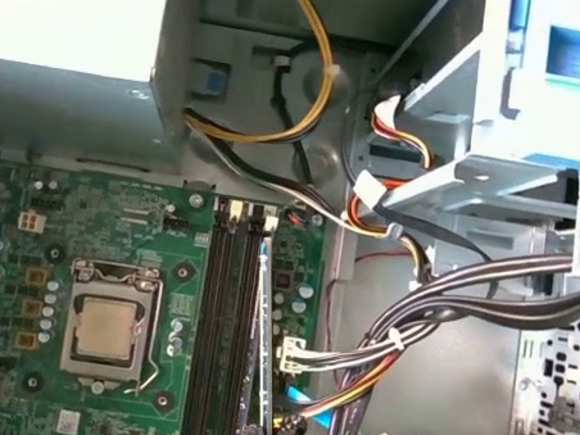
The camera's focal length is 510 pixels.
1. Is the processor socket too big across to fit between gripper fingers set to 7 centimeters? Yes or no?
No
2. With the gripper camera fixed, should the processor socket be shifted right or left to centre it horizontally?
Right
